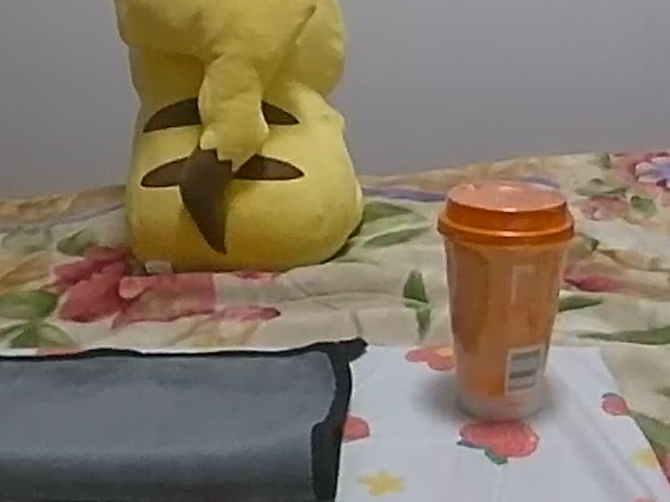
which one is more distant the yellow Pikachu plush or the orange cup the yellow Pikachu plush
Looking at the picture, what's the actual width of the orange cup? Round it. 6 centimeters
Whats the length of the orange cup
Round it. 14 centimeters
